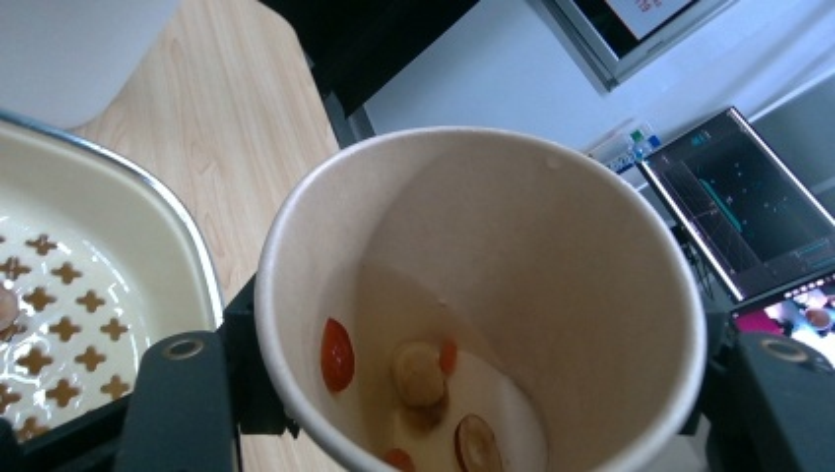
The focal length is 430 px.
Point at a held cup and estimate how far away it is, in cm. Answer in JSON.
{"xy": [483, 295], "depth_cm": 12.5}
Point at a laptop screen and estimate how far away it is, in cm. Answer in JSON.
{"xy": [749, 227], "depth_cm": 145.0}
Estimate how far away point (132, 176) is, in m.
0.138
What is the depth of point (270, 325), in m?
0.065
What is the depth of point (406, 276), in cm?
12.0
